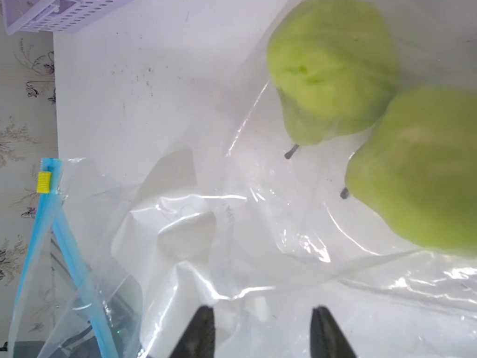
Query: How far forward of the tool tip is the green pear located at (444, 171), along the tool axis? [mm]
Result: 45
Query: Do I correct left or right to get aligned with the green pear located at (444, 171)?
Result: right
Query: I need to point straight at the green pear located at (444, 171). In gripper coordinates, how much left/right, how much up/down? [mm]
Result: right 74, up 24
